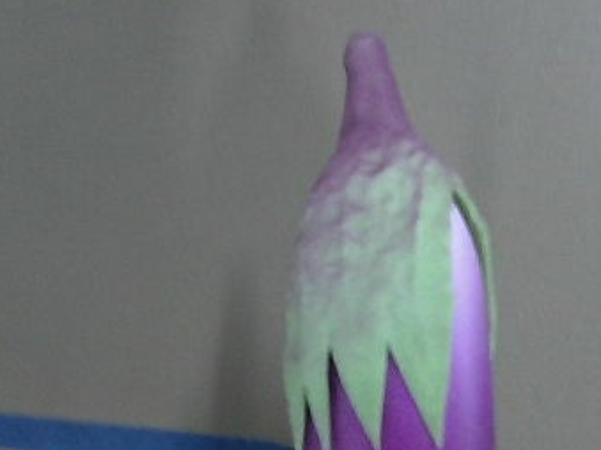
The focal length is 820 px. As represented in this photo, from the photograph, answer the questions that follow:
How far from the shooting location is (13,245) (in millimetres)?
262

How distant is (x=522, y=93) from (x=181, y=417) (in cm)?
14.4

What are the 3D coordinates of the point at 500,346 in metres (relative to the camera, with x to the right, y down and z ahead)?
(0.060, 0.036, 0.242)

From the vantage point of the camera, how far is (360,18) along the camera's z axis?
0.869ft

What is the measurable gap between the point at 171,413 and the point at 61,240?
0.06 metres

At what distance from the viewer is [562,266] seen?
0.24 m

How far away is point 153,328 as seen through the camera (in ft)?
0.83

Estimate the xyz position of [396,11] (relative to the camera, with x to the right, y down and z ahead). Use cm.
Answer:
(3.0, -6.7, 26.4)

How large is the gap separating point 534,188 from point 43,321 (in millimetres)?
156

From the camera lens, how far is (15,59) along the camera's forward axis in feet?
0.89

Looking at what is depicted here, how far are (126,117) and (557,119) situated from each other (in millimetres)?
134

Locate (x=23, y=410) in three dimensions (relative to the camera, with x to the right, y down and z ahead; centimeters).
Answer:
(-8.4, 5.7, 25.2)

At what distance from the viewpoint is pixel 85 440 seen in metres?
0.25

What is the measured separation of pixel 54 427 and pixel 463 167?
148 millimetres

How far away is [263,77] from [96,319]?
0.09m

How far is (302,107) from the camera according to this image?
26.3 centimetres

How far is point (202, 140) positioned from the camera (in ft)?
0.86

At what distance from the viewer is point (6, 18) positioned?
274mm
